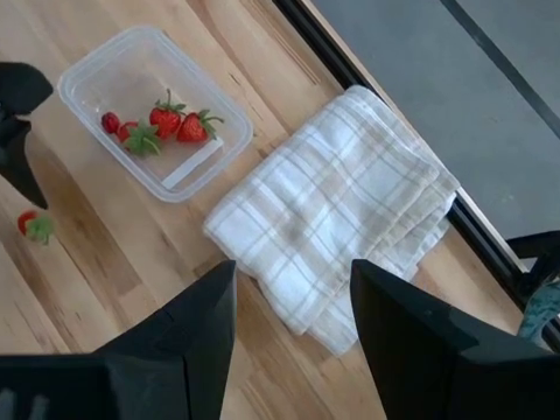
the white checked towel near column 344, row 198 distance (gripper tips): 0.31 meters
